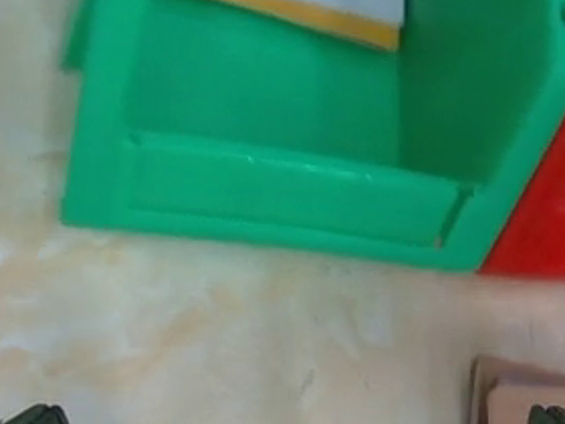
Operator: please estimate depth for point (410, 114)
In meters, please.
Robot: Around 0.286 m.
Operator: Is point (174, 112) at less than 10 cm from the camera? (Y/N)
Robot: N
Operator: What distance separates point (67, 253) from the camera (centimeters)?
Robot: Maybe 24.3 cm.
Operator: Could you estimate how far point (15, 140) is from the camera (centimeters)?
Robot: Point (15, 140) sits about 24.7 cm away.
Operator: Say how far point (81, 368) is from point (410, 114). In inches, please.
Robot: Just about 5.2 in.
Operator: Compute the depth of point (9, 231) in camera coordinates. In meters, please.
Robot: It's roughly 0.239 m from the lens.
